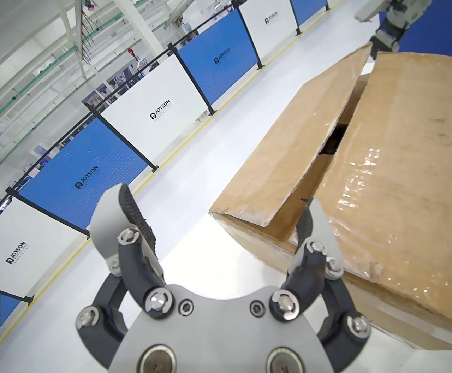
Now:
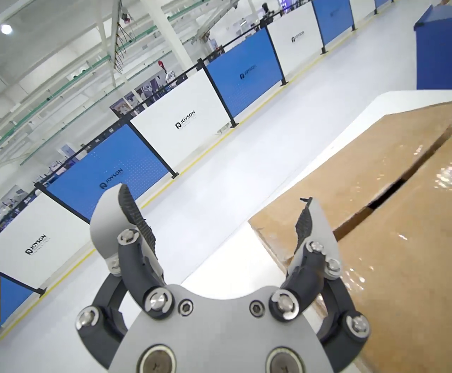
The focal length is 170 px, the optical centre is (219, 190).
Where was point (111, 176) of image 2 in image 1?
[86, 174]
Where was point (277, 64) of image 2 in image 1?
[252, 47]
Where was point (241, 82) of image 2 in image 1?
[215, 67]
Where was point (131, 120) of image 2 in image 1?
[102, 114]
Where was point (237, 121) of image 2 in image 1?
[215, 108]
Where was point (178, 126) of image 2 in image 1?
[153, 117]
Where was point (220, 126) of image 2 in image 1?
[198, 115]
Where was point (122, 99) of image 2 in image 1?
[94, 92]
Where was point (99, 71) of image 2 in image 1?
[67, 63]
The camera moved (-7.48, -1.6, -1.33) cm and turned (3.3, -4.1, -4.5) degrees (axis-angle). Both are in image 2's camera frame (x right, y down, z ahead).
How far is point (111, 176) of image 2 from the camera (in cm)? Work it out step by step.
Same point in image 1: (86, 174)
Lens distortion: too large to triangulate
Depth by eye ~ 243.6 cm
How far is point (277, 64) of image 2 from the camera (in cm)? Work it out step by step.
Same point in image 1: (252, 47)
Lens distortion: too large to triangulate
Depth by eye ~ 308.5 cm
